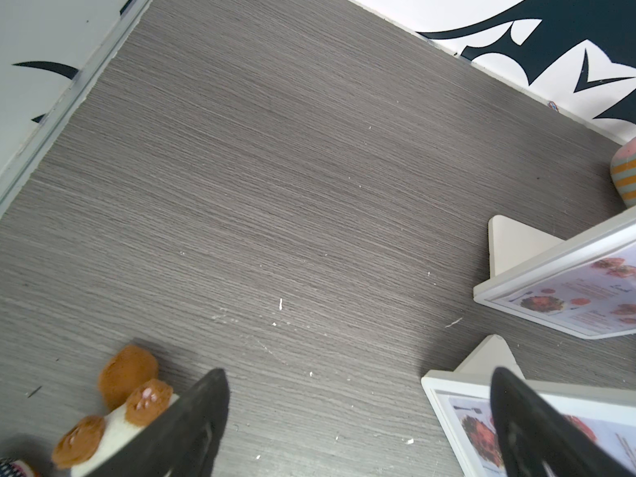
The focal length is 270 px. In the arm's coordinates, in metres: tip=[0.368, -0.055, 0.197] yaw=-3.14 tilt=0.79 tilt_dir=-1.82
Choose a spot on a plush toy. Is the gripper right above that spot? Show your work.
Plush toy: pixel (123, 397)
Where the gripper would land: (309, 340)
Error right in the picture ≈ -0.139 m
Error up in the picture ≈ -0.034 m
Picture right, in the arm's axes = (cos(yaw), sin(yaw)) = (cos(-3.14), sin(-3.14)) = (-1.000, -0.002)
Picture up, in the arm's axes = (-sin(yaw), cos(yaw)) = (0.002, -1.000)
Move = error right × picture right + error up × picture up = -0.139 × (-1.000, -0.002) + (-0.034) × (0.002, -1.000) = (0.139, 0.034) m
Target = tip + move = (0.368, -0.055) + (0.139, 0.034) = (0.507, -0.021) m
Distance to move = √(0.139² + 0.034²) = 0.143 m
Lined up (within 0.02 m)? 0.143 ≥ 0.02, so no
